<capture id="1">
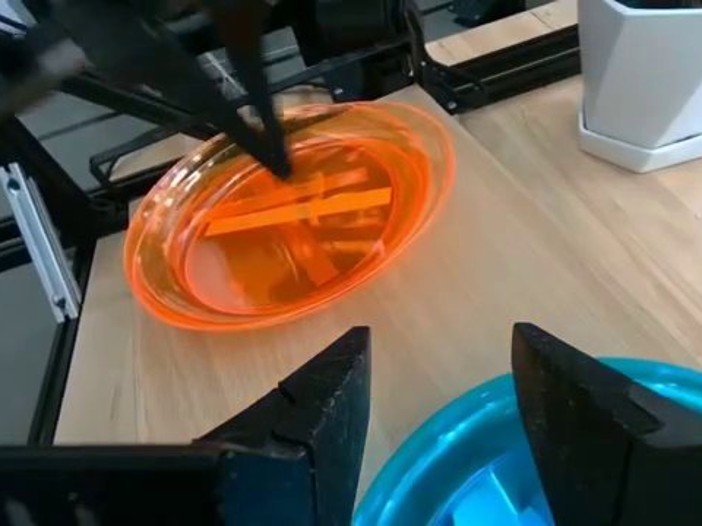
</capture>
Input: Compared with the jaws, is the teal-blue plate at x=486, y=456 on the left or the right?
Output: right
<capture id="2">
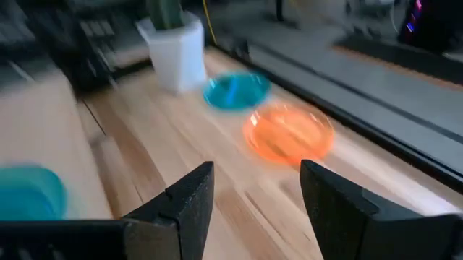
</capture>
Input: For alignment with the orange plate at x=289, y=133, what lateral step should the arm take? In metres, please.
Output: right 0.087
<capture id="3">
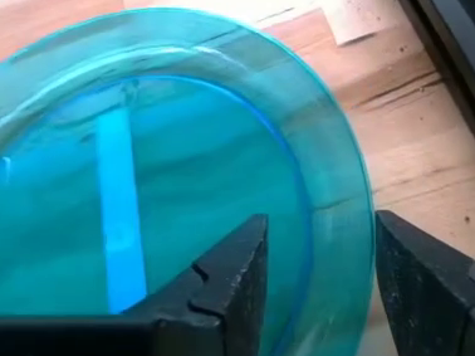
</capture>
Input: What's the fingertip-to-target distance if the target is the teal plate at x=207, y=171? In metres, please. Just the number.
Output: 0.044
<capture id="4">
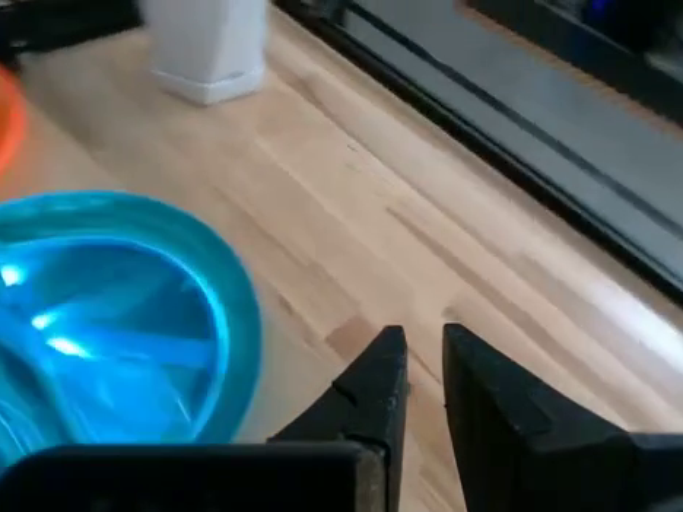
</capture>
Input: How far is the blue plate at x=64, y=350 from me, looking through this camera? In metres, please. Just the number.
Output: 0.189
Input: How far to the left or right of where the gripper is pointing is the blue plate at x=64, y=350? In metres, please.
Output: left 0.137
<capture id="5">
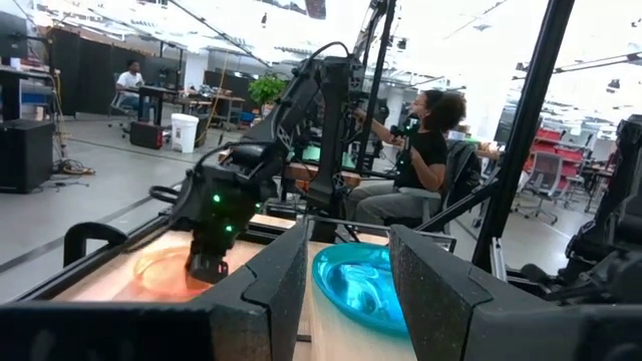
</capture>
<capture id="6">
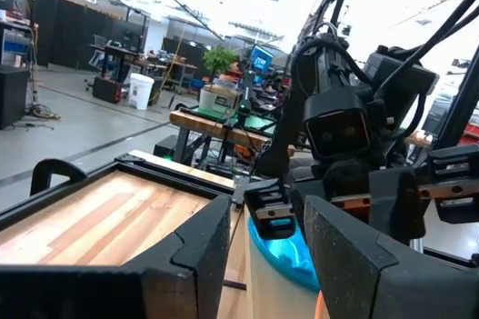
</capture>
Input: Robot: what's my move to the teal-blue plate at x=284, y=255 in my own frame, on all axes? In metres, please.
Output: right 0.027, down 0.127, forward 0.133
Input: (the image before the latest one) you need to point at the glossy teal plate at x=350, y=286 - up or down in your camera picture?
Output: down
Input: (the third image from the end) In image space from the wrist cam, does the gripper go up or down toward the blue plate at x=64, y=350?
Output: down
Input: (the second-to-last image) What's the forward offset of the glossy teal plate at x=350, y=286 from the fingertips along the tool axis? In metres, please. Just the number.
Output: 0.181
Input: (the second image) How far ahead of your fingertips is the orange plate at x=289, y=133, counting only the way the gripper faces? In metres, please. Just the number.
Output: 0.311
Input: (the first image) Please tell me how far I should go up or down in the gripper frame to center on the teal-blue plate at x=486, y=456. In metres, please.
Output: down 0.050
